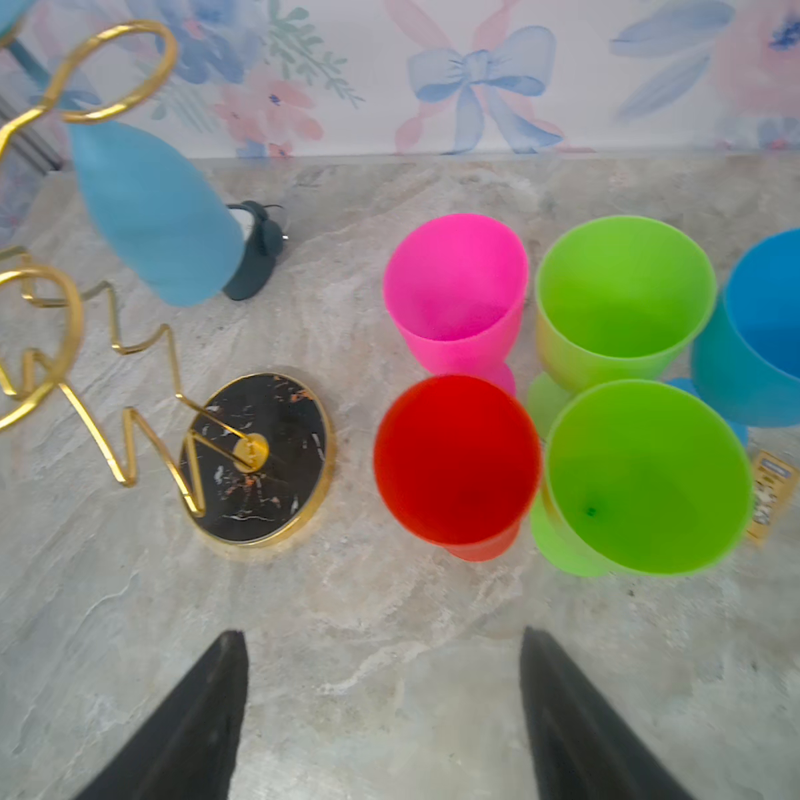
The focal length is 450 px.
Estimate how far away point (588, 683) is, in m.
0.075
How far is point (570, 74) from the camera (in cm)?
42.9
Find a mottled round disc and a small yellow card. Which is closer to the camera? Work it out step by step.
Mottled round disc: at (263, 504), depth ≈ 39.6 cm
Small yellow card: at (778, 476), depth ≈ 31.6 cm
Depths: 31.6 < 39.6
Answer: small yellow card
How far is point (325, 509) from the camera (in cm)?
40.2
